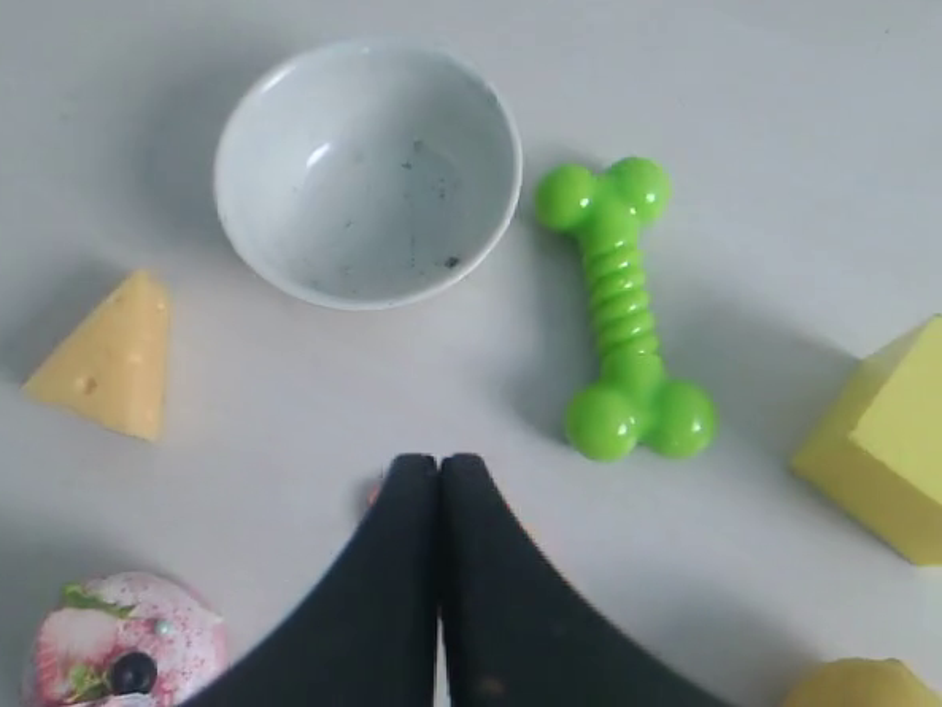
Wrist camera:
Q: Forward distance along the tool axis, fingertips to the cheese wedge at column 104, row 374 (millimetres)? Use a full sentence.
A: Ignoring sideways offset, the cheese wedge at column 104, row 374 is ahead of the fingertips along the tool axis by 188 mm.
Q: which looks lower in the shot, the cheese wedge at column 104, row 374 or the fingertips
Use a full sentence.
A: The fingertips are lower in the shot.
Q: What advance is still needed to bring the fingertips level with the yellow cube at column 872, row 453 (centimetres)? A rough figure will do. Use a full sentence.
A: The approach depth from the fingertips to the yellow cube at column 872, row 453 is about 13 cm.
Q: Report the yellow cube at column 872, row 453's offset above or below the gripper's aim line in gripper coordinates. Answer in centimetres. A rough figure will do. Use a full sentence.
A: The gripper's vertical error to the yellow cube at column 872, row 453, expressed in its own frame, is 7 cm down.
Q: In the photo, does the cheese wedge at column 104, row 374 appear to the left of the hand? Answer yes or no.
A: Yes
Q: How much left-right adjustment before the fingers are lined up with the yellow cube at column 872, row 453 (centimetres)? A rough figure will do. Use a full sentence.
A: The lateral offset of the yellow cube at column 872, row 453 from the gripper fingertips is 15 cm right.
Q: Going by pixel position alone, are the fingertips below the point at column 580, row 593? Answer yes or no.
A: No.
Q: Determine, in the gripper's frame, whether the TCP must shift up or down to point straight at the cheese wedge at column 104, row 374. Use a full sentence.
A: In the end effector's frame, the vertical direction toward the cheese wedge at column 104, row 374 is down.
